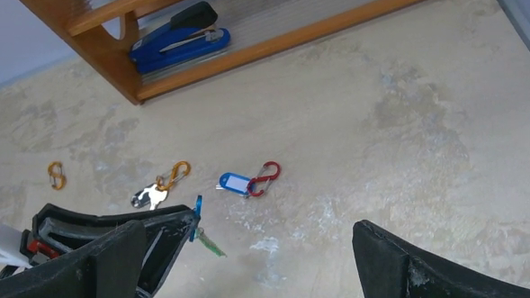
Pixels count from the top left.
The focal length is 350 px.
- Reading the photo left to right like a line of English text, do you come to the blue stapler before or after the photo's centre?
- Before
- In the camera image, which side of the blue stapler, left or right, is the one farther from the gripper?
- Left
